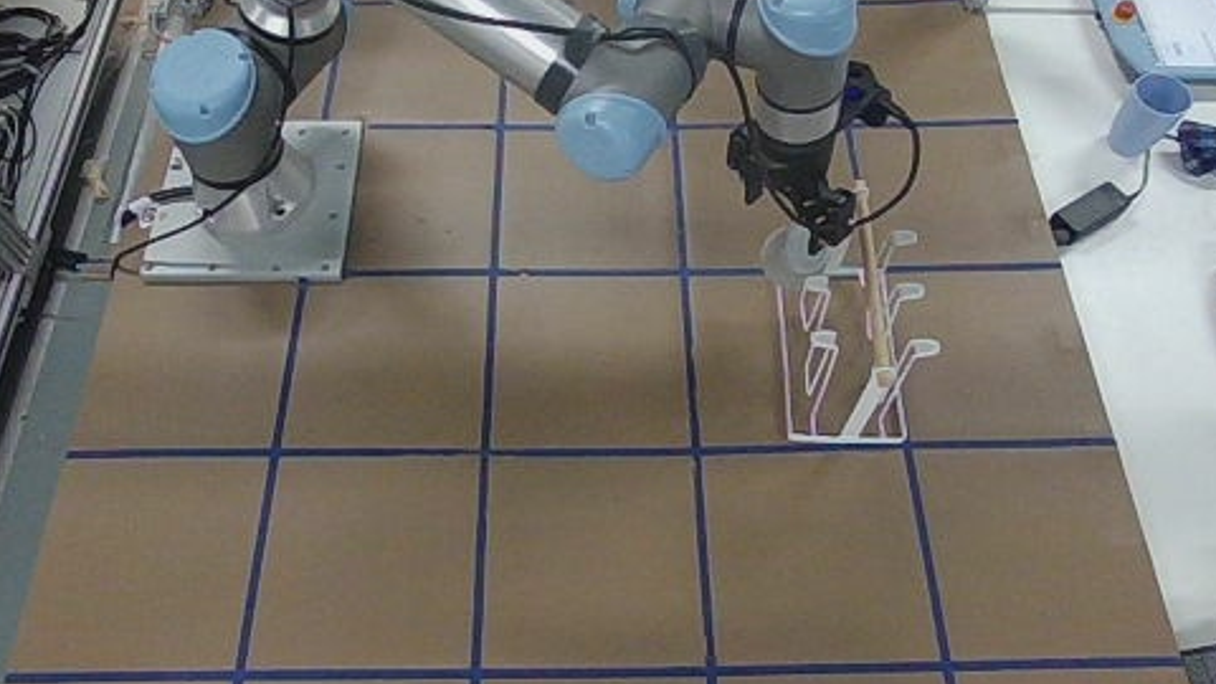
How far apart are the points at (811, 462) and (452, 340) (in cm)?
44.4
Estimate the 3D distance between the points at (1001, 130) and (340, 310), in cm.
91.7
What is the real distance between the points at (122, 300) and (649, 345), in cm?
65.3
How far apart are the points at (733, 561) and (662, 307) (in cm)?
31.8
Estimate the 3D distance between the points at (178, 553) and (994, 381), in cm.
93.7
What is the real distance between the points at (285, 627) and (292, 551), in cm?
7.9
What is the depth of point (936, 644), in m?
0.953
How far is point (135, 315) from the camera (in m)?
1.147
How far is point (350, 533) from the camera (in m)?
1.015
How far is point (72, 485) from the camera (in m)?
1.040
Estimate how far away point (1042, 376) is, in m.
1.097
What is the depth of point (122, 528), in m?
1.016
